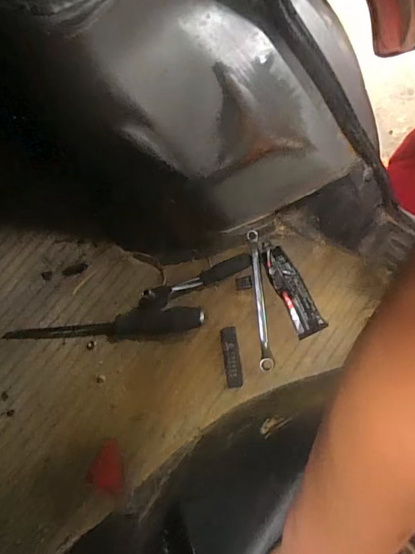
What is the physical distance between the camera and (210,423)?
507 millimetres

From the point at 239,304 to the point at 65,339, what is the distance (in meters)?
0.240

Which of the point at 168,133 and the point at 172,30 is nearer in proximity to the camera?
the point at 172,30

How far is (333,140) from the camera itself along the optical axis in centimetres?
52.5

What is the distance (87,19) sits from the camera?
34.2cm

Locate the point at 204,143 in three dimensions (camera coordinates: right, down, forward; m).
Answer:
(-0.002, -0.153, 0.465)

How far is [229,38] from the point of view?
0.439m

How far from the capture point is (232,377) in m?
0.519

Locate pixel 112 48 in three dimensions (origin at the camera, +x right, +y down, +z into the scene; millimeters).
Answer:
(-91, -220, 400)

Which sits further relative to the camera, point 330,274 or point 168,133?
point 330,274

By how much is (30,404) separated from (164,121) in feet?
1.286

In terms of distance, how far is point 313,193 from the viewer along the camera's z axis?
562 mm

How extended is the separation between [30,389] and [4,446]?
74mm

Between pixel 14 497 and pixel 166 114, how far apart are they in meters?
0.488

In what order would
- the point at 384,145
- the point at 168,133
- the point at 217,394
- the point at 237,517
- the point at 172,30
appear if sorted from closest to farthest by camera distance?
the point at 237,517
the point at 172,30
the point at 168,133
the point at 217,394
the point at 384,145

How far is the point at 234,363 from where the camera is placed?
0.524 m

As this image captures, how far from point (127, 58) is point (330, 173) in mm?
295

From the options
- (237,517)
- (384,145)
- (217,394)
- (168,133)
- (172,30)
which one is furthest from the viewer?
(384,145)

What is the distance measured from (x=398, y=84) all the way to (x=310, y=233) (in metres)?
1.357

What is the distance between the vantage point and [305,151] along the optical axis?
0.513m

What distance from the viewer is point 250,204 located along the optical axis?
21.50 inches

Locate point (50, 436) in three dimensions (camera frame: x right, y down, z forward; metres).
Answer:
(-0.200, 0.204, 0.516)

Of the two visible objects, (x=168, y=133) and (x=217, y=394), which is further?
(x=217, y=394)
